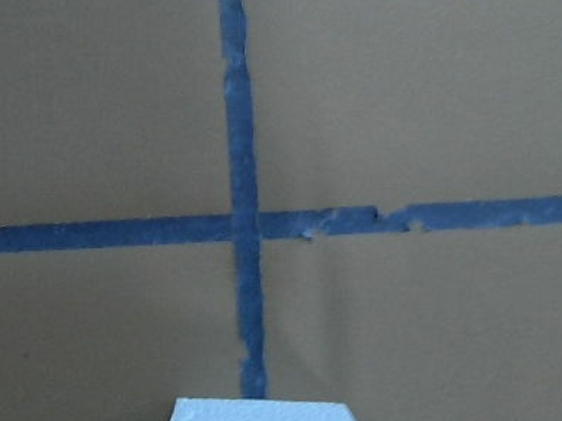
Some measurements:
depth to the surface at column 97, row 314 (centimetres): 23
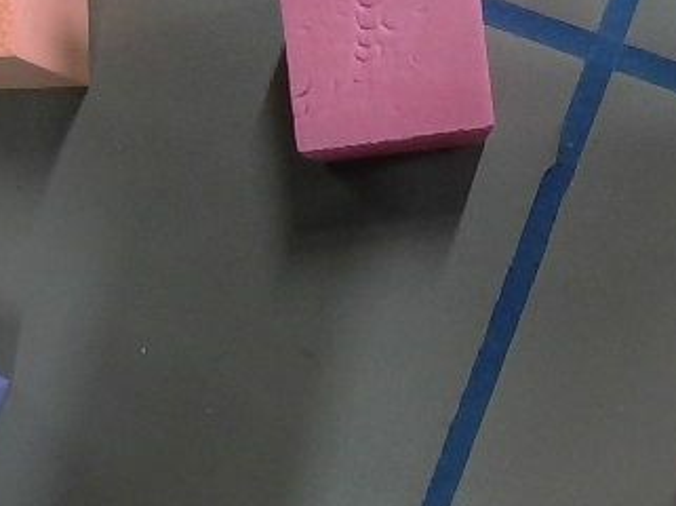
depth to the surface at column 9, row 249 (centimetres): 36
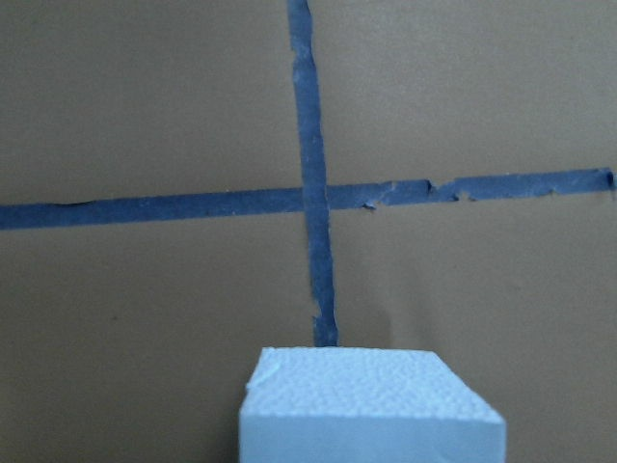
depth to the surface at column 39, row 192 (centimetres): 17
